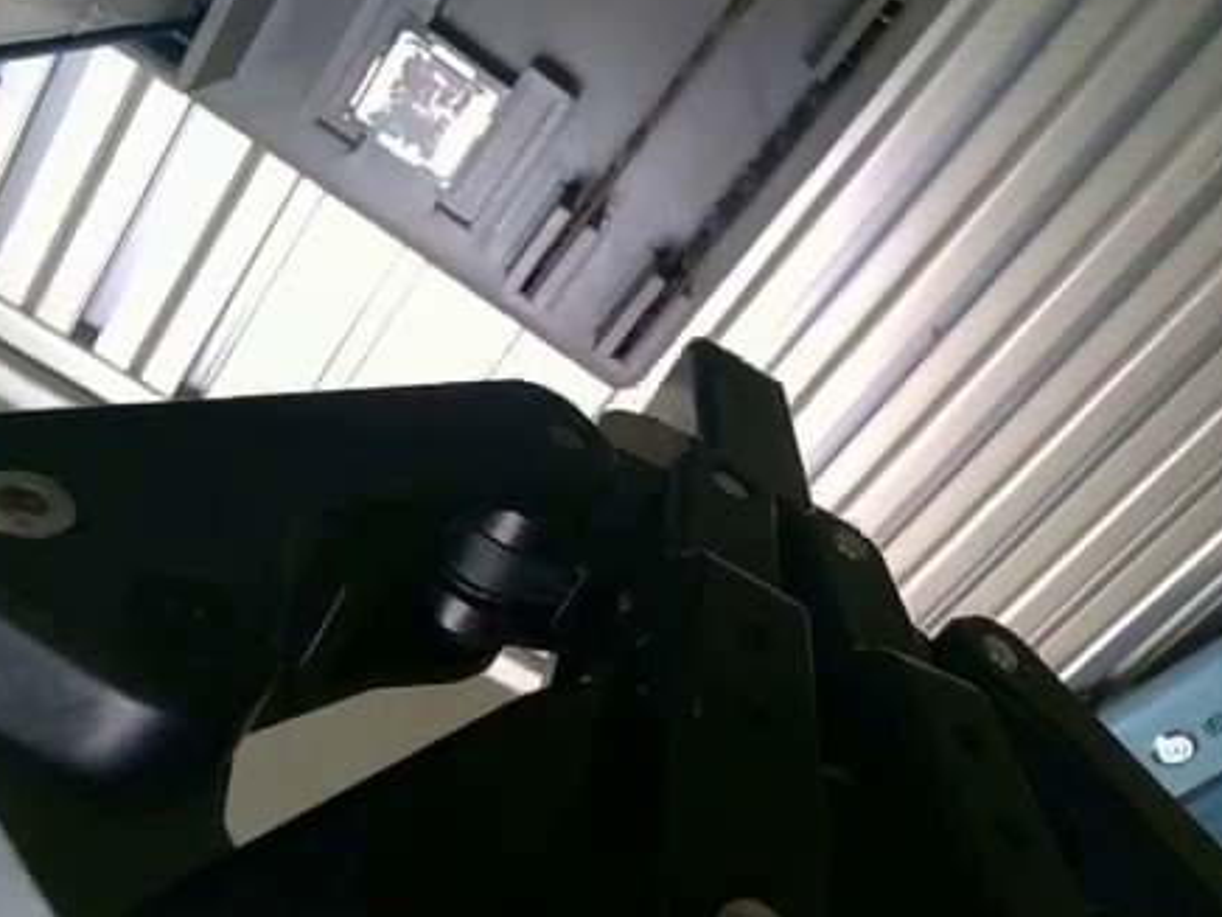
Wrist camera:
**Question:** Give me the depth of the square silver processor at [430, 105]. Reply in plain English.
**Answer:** The square silver processor at [430, 105] has a depth from the camera of 0.330m.

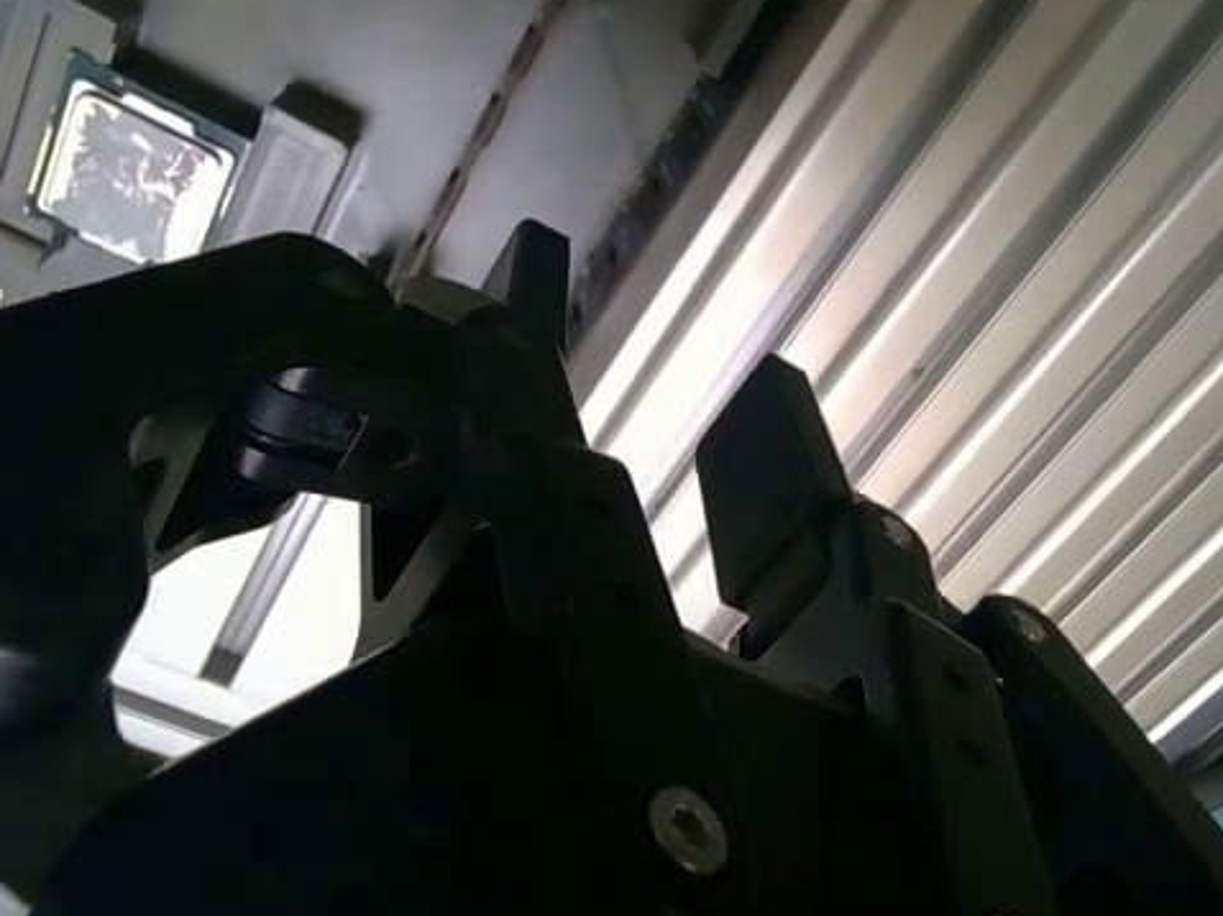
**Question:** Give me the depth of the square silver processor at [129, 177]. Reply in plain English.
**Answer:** The square silver processor at [129, 177] has a depth from the camera of 0.200m.

